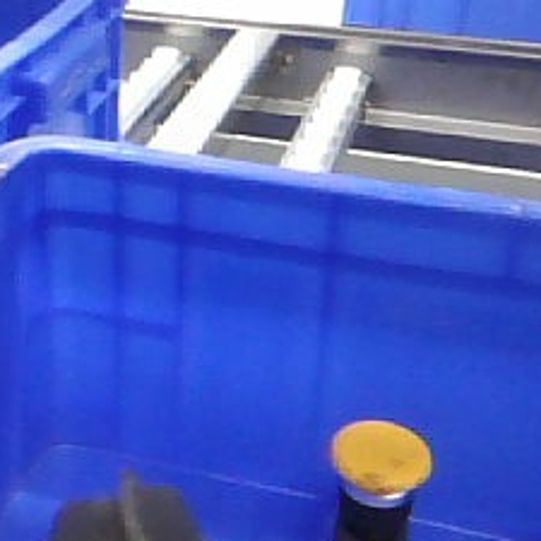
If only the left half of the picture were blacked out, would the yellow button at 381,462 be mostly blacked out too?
no
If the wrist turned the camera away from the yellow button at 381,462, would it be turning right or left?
left
